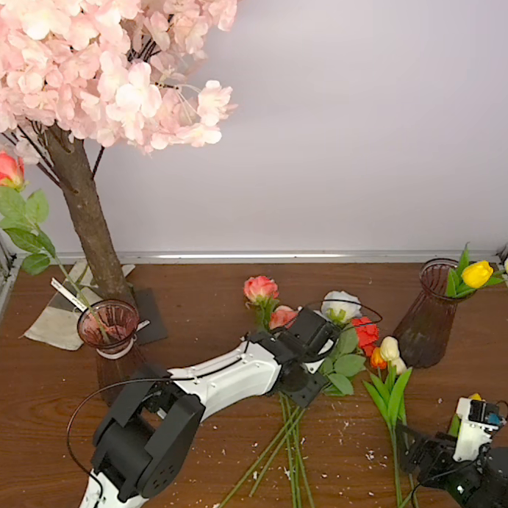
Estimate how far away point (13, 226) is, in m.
0.798
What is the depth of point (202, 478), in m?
0.900
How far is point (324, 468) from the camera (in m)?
0.913
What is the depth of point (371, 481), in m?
0.898
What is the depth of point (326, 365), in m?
1.007
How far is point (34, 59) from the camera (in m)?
0.512
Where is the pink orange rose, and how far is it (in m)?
(21, 213), 0.787 m
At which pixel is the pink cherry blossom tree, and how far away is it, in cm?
(63, 54), 52.5 cm
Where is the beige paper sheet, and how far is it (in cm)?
(52, 326), 112.8 cm
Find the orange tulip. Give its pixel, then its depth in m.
(377, 357), 1.017 m
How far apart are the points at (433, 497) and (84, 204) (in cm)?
74.3
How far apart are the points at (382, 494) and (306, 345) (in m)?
0.301
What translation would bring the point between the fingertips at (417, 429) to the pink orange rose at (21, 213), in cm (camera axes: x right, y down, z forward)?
-60.9, -33.6, -7.1
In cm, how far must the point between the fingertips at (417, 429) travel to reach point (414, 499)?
11.8
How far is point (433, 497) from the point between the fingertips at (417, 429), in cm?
12.3
